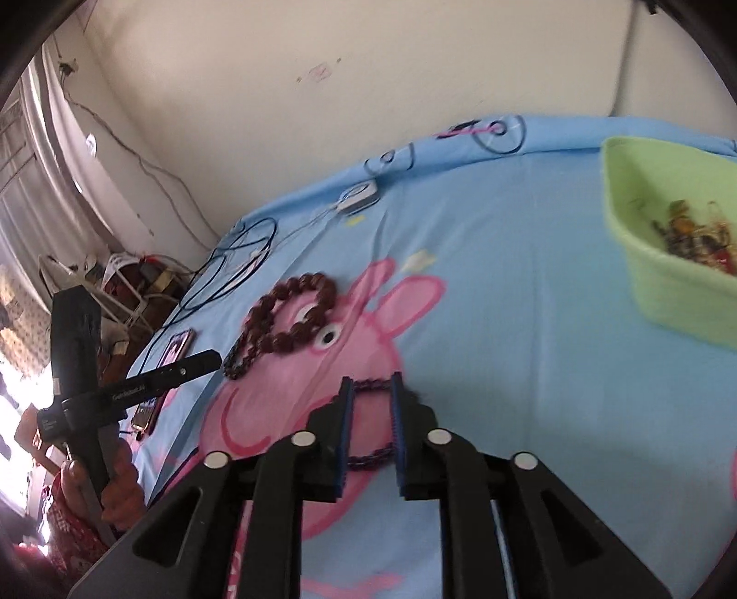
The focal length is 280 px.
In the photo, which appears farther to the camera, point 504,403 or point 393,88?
point 393,88

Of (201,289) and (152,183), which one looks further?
(152,183)

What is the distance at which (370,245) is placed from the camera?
0.273m

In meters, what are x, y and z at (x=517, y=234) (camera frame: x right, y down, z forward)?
(0.111, -0.059, 0.185)

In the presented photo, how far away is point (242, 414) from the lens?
194mm

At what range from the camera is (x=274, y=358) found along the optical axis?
222 mm

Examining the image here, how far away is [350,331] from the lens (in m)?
0.200

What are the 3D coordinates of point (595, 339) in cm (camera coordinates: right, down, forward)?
(11.2, 1.3, 10.7)

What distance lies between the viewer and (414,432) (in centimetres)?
8.1

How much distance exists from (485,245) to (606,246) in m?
0.093

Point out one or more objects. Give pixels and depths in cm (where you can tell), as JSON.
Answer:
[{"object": "small dark bracelet", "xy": [368, 458]}, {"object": "light green basket", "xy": [667, 295]}, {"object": "phone", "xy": [177, 345], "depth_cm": 33.6}, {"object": "white charger", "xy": [359, 194], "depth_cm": 37.3}, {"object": "thinner dark bead strand", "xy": [234, 361]}]

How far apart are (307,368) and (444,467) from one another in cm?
14.4

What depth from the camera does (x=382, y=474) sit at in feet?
0.390

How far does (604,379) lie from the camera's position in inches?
3.65

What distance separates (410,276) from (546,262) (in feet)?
0.330

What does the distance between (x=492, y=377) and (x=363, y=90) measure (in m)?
0.402

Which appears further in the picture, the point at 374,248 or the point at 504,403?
the point at 374,248

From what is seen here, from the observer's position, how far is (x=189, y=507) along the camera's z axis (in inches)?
1.89
